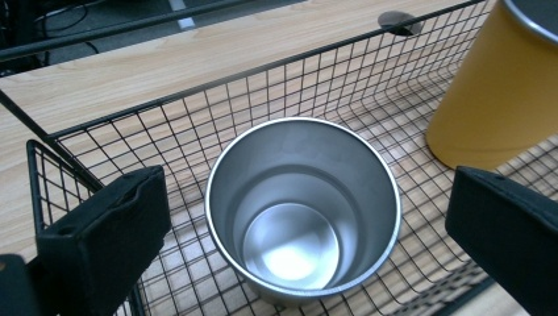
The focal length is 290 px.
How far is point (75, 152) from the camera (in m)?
0.223
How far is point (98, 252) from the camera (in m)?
0.057
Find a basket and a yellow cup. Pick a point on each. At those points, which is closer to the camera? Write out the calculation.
Basket: at (366, 95), depth ≈ 26.0 cm
Yellow cup: at (495, 119), depth ≈ 16.6 cm
Depths: 16.6 < 26.0
Answer: yellow cup
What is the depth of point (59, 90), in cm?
25.7
